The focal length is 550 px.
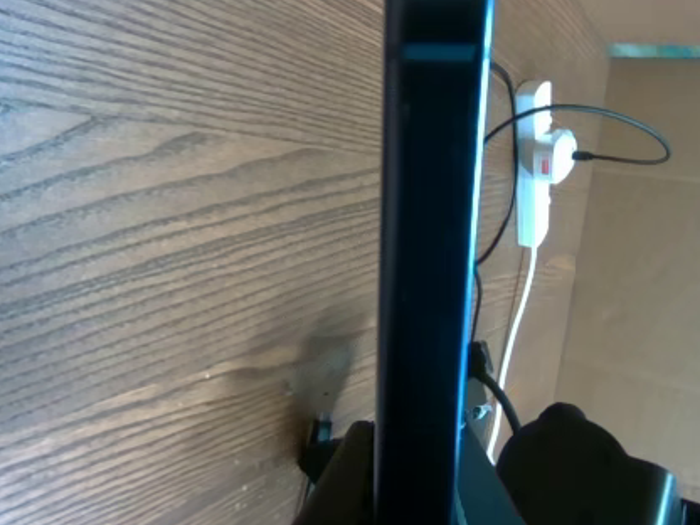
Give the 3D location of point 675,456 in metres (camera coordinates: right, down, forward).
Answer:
(0.613, 0.366, 0.987)

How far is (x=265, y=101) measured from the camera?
0.945ft

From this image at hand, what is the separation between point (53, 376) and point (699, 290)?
1.034 meters

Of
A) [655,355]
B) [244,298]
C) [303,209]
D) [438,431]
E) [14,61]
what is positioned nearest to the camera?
[438,431]

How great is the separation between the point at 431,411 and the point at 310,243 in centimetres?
28.2

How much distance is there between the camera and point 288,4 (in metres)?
0.289

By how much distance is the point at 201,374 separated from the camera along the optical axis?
287 mm

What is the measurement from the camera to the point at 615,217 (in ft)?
3.314

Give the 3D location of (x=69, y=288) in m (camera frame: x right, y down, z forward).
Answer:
(-0.109, 0.010, 0.222)

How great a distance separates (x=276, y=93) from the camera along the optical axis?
11.57 inches

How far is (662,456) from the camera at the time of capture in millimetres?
1000

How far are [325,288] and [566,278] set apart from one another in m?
0.743

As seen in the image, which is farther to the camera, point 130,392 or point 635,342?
point 635,342

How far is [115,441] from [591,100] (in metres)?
0.909

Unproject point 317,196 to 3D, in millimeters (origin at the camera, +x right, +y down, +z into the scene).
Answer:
(-20, -41, 338)

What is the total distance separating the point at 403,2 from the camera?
0.049 meters

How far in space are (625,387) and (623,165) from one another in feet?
1.404

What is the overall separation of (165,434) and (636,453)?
1.032 meters

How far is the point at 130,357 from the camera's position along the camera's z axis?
0.251 meters

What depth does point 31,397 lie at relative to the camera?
0.217m

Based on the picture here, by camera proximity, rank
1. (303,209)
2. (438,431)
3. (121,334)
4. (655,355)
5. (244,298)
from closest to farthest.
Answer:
(438,431)
(121,334)
(244,298)
(303,209)
(655,355)

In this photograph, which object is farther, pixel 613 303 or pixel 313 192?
pixel 613 303
